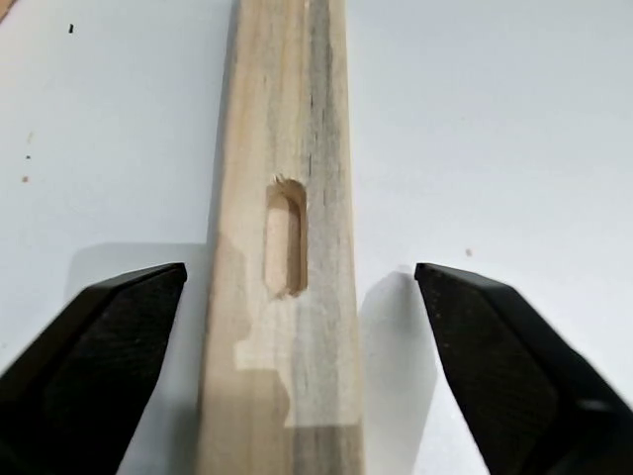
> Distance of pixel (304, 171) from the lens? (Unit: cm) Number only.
9.4
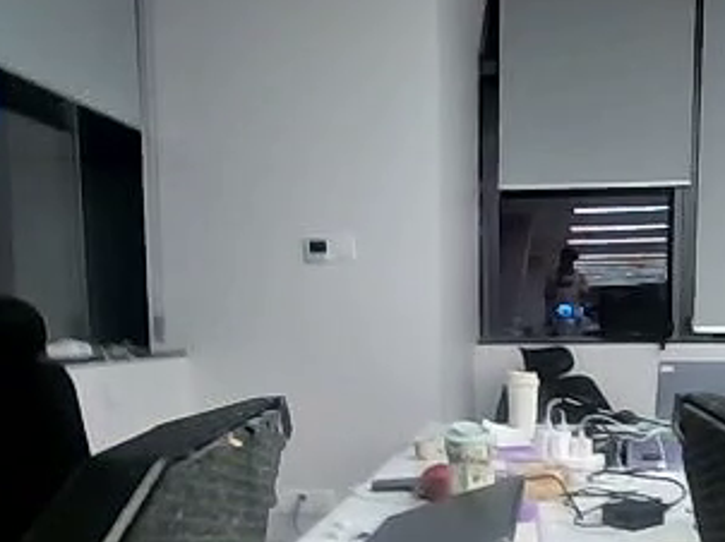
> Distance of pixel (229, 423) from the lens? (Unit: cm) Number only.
8.7
